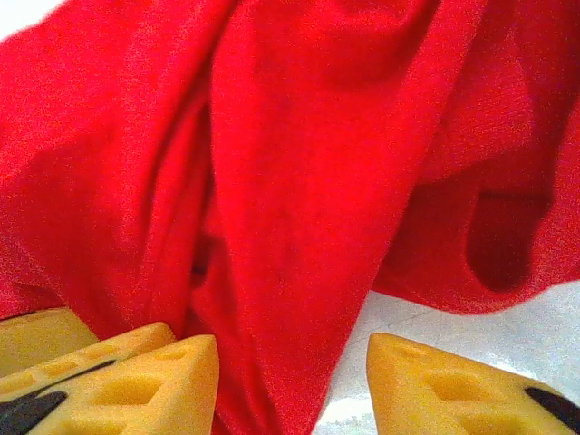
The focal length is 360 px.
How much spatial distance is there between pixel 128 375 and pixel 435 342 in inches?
4.13

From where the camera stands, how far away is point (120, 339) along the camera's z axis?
0.116m

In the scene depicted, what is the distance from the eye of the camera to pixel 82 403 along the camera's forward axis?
0.200 feet

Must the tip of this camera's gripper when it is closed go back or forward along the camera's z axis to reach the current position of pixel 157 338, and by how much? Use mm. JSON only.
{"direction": "forward", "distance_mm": 28}

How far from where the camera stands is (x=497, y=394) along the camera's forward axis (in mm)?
62

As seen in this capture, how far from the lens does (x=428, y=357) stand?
0.247 ft

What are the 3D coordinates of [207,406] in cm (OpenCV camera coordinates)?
(-1.9, 4.4, 8.4)

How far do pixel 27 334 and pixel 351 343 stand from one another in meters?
0.133

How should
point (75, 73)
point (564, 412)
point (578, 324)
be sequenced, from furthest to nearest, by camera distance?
point (75, 73), point (578, 324), point (564, 412)

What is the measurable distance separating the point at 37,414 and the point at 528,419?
0.259 feet

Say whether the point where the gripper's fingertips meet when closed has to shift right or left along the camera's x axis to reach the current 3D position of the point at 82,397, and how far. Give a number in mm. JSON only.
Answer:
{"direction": "left", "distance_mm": 38}

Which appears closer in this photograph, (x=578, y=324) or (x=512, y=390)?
(x=512, y=390)

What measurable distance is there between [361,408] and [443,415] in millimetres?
97

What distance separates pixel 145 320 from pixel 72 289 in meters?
0.042

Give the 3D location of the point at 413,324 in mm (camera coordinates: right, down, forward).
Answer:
(48, 39, 132)

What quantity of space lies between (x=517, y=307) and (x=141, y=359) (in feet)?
0.381

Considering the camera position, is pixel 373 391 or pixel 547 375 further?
pixel 547 375

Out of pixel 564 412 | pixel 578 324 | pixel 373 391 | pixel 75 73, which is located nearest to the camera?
pixel 564 412

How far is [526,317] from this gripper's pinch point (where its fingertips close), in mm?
82

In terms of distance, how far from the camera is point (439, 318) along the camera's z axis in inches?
5.04

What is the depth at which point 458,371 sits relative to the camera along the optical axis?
0.070 metres

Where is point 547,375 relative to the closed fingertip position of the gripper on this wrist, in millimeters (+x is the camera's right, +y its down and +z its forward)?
(85, 16, 23)

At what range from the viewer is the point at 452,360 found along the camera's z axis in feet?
0.242

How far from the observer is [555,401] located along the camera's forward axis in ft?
0.194

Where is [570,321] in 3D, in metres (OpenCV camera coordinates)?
(0.091, 0.033, 0.112)

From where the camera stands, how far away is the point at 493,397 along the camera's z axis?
61 mm

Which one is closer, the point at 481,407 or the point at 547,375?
the point at 481,407
